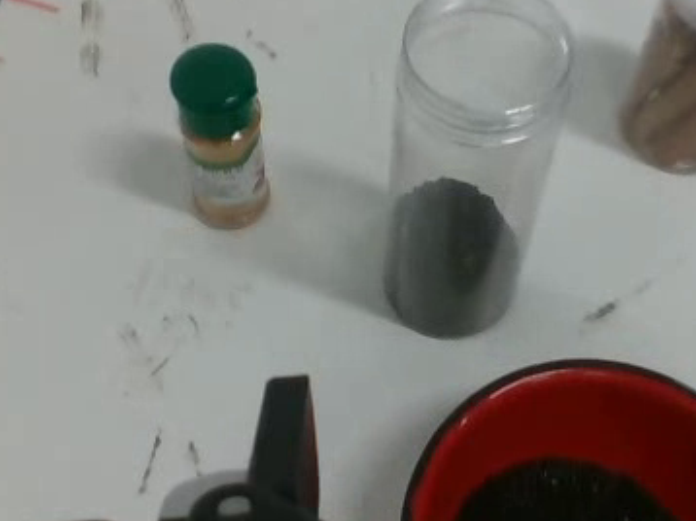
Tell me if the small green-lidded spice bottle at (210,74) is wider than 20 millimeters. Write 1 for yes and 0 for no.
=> 1
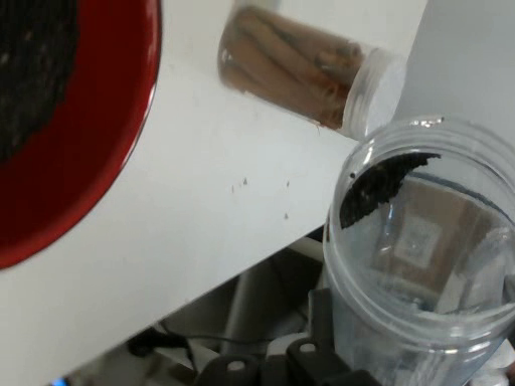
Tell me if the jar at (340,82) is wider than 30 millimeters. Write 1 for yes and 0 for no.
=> 1
